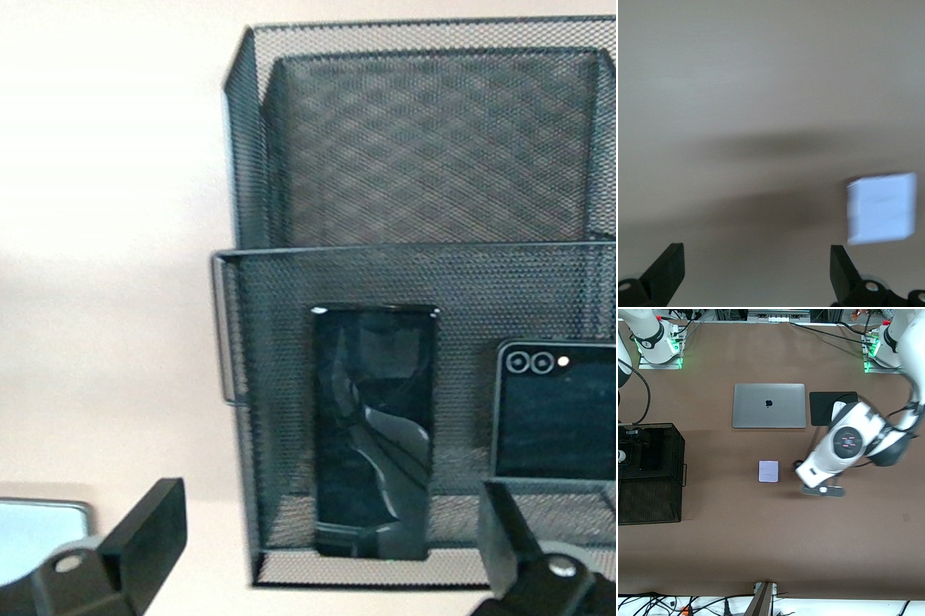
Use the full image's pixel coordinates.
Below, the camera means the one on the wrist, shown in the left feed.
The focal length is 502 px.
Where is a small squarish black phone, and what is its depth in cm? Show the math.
Location: (562, 411)
Opposite edges: (558, 482), (563, 342)
Size in pixels = sqrt((563 - 558)^2 + (482 - 342)^2) = 140 px
Real size ≈ 8.1 cm
Depth = focal length * real size / size in pixels = 502 * 8.1 / 140 = 29.0 cm
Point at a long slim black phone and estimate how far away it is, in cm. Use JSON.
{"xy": [373, 432], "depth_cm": 28.7}
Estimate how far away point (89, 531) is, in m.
0.46
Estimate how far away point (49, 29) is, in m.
0.38
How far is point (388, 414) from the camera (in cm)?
28.5
